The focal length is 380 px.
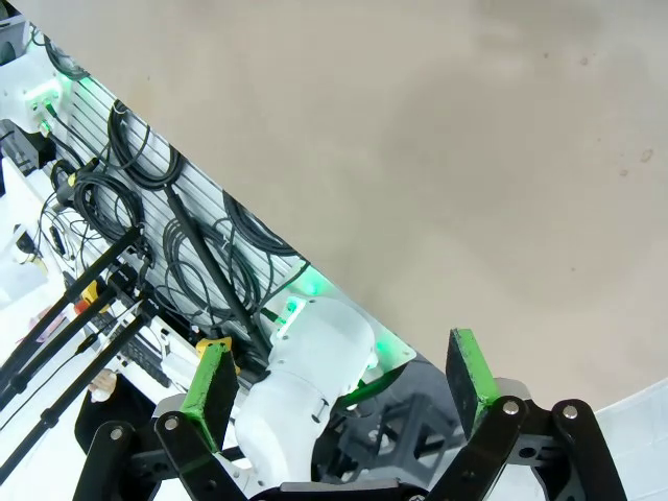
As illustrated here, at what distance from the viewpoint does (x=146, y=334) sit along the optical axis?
0.85 metres

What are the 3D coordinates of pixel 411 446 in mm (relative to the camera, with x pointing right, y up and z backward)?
(404, -969, -1779)

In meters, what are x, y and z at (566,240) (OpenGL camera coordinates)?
(0.176, 0.015, -0.249)

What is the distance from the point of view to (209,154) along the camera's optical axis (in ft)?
1.14

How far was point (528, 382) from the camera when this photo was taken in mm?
340

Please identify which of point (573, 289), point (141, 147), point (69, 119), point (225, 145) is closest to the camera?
point (573, 289)

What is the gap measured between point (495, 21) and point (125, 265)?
85.6cm

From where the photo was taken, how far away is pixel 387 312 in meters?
0.36

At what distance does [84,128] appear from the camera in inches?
24.67

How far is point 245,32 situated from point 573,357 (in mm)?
407

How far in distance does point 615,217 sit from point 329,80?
0.23m

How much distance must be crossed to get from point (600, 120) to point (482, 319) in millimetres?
199

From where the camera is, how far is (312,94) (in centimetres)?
27.1

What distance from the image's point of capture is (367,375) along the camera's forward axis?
2.115 ft

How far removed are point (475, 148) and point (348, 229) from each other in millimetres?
131

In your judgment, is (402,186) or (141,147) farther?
(141,147)

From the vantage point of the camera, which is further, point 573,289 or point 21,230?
point 21,230

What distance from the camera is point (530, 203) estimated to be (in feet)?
0.81

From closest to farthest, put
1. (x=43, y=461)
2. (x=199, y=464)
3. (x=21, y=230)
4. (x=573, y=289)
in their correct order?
(x=199, y=464) < (x=573, y=289) < (x=21, y=230) < (x=43, y=461)

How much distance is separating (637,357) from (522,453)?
0.980ft

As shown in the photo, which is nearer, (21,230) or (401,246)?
(401,246)

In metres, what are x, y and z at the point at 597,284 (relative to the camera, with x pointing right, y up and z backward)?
(0.213, -0.020, -0.254)

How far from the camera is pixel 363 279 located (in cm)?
35.4
